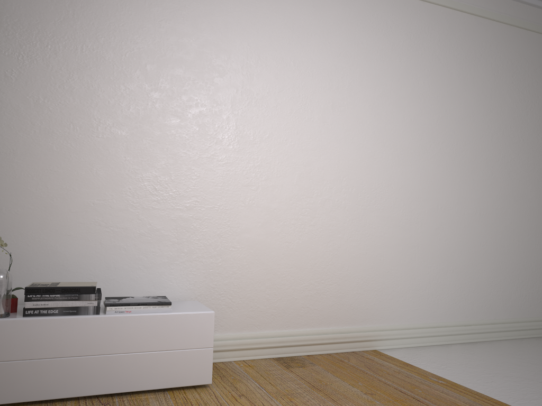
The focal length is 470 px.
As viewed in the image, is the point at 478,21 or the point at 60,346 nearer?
the point at 60,346

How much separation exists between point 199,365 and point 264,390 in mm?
386

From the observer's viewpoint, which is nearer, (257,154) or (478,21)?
(257,154)

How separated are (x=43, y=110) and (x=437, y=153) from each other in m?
2.99

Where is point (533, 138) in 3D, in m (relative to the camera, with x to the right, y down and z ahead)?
(2.32, -0.62, 4.46)

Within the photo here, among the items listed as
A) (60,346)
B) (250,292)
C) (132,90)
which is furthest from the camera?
(250,292)

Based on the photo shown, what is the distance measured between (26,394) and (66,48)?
6.51ft

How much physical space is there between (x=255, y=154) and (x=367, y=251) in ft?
3.82

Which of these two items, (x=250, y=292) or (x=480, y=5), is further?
(x=480, y=5)

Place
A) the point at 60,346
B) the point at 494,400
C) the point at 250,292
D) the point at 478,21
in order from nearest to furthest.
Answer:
the point at 60,346
the point at 494,400
the point at 250,292
the point at 478,21

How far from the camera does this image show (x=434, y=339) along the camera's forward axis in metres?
3.85

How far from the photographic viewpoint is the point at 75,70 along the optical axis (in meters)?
2.90

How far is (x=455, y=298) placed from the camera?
3983mm

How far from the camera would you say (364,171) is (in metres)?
3.69

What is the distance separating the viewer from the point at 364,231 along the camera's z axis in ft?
12.0

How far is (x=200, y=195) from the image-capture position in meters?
3.17

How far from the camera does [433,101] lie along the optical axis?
4004mm

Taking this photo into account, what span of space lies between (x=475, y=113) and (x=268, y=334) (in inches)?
104

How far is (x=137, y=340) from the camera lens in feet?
8.08

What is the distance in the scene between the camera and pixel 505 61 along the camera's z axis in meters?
4.37

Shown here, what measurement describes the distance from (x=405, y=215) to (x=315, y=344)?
1268 mm

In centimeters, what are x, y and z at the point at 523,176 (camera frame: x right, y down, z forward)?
(218, -25, 438)

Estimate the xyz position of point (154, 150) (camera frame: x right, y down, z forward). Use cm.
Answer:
(-88, -35, 306)
